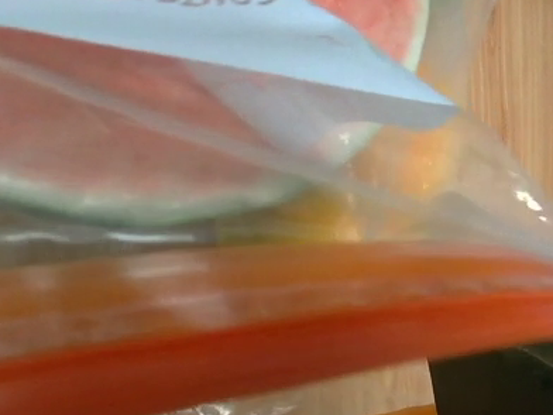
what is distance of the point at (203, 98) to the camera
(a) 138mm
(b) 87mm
a

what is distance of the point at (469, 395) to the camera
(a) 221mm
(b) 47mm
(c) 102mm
c

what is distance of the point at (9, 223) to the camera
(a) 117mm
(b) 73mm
a

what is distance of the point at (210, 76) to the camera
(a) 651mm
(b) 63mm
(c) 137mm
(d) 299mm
c

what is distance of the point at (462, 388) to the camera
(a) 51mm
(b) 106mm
b

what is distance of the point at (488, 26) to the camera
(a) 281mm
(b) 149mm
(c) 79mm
a

